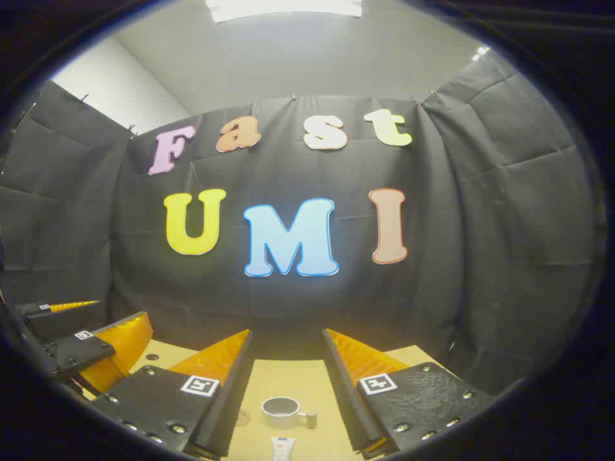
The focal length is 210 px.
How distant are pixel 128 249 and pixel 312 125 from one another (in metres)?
1.07

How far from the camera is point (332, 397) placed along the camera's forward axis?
1.205ft

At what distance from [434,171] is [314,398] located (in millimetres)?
968

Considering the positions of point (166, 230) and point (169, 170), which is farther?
point (169, 170)

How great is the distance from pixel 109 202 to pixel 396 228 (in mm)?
1417

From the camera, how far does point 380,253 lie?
26.02 inches

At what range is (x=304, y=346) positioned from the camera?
0.61 m

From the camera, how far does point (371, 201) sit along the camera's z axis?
27.68 inches

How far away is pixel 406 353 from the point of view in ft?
1.86

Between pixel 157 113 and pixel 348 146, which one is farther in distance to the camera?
pixel 157 113

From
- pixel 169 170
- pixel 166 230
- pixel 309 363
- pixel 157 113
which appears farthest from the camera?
pixel 157 113

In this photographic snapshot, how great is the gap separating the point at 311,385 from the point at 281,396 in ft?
0.31

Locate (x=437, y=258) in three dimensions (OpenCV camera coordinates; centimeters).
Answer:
(47.5, 9.9, 65.8)

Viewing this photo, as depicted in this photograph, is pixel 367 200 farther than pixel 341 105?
No

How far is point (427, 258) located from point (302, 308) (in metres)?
0.48

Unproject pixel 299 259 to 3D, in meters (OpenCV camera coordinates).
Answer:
(-0.025, 0.105, 0.673)

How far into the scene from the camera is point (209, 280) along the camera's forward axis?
68.4cm

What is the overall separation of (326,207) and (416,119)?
0.73 meters

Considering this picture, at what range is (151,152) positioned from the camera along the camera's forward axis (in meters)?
0.87

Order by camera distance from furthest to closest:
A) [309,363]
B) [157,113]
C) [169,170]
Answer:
[157,113], [169,170], [309,363]

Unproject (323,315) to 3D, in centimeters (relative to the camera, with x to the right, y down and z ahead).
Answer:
(5.9, 31.2, 63.4)

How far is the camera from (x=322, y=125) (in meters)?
0.82

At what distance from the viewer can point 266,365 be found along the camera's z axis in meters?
0.55
